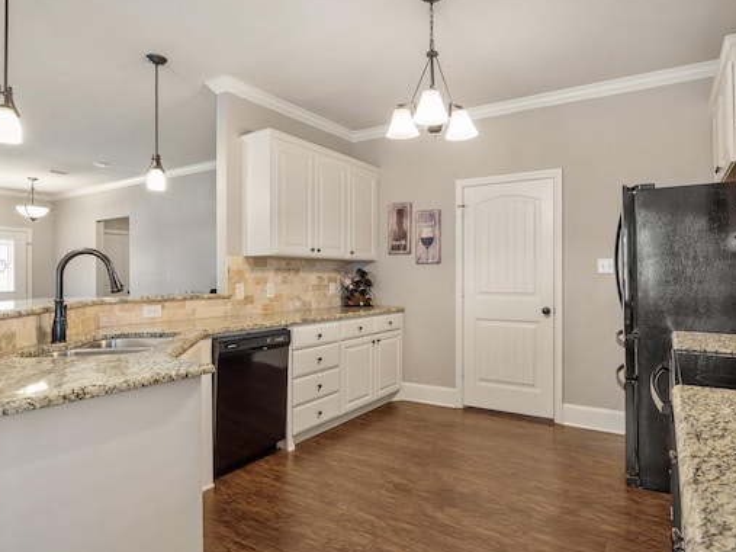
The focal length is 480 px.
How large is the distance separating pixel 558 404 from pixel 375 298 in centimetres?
189

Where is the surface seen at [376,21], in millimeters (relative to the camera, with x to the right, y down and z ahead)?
(53, -1413, 2678)

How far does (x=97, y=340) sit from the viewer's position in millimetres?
2361

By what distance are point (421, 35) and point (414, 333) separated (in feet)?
8.14

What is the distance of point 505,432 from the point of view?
3.44 metres

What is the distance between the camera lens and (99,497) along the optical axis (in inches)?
49.7

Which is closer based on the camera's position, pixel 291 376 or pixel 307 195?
pixel 291 376

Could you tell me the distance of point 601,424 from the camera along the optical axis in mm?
3450

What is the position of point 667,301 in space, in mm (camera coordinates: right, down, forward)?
(1544, 132, 2395)

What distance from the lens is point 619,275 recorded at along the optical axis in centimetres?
275

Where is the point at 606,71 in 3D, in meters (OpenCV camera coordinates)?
(1.66, -1.42, 3.26)

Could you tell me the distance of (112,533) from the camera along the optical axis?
4.22ft

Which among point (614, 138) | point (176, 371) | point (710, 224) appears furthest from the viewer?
point (614, 138)

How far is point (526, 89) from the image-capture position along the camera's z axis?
141 inches

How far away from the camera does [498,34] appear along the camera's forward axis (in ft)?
9.14

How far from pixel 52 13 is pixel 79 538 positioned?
2715 mm

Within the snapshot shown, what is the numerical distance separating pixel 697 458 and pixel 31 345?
2353mm

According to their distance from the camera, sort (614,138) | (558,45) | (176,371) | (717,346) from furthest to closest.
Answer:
1. (614,138)
2. (558,45)
3. (717,346)
4. (176,371)

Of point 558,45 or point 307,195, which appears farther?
point 307,195

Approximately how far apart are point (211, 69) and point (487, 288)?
8.63 ft

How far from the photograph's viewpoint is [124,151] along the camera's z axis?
566 centimetres

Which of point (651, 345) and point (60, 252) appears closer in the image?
point (651, 345)

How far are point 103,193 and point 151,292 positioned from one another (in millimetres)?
1906
